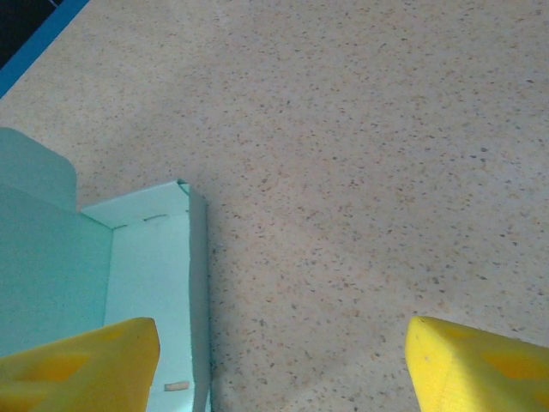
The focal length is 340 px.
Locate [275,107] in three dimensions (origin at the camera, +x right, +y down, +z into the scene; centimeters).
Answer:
(0.0, -9.8, 32.3)

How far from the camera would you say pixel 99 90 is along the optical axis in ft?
1.39

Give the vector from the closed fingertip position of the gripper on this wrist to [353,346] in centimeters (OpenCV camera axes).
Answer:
(5.0, 5.6, 12.8)

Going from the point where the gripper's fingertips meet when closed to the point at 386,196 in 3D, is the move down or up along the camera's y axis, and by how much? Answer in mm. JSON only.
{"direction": "up", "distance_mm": 44}

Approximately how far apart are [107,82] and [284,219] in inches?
12.47

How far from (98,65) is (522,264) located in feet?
1.68

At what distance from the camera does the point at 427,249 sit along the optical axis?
9.10 inches

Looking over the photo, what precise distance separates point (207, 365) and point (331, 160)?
185 mm

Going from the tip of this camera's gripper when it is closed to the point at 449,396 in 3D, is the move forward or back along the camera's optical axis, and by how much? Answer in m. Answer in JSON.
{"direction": "back", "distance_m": 0.022}

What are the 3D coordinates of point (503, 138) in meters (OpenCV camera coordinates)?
(0.168, -0.052, 0.245)

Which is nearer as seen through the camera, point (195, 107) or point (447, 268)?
point (447, 268)

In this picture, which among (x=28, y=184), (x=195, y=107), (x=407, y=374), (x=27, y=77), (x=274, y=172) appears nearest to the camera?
(x=407, y=374)

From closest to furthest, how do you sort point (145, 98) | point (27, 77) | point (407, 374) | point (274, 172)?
point (407, 374)
point (274, 172)
point (145, 98)
point (27, 77)

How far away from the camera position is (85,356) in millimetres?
71

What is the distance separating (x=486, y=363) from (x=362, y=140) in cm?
23.3

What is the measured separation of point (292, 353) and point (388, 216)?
119mm

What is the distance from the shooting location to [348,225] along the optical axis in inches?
10.04

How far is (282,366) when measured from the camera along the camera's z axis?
0.753ft

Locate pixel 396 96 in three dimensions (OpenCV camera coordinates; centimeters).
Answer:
(10.4, -9.7, 28.7)

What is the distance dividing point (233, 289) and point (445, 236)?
0.16 meters

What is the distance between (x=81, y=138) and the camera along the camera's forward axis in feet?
1.30

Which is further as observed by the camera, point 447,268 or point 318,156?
point 318,156

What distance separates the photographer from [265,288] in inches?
10.04

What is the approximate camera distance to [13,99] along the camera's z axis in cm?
48.0

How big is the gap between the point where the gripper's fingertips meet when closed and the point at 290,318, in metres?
0.15

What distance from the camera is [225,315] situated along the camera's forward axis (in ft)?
0.84

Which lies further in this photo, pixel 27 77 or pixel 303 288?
pixel 27 77
